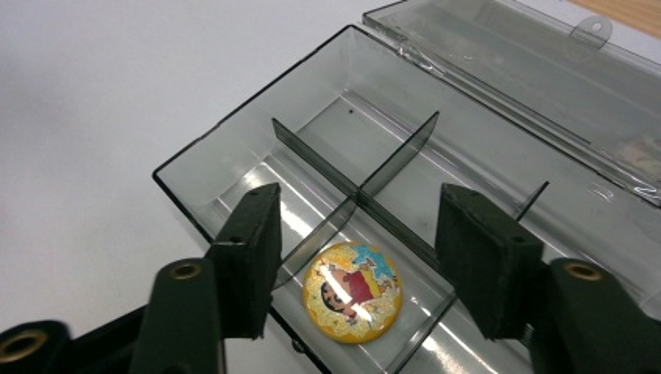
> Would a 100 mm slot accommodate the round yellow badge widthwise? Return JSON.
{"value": true}
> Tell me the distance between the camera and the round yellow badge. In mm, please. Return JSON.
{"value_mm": 148}
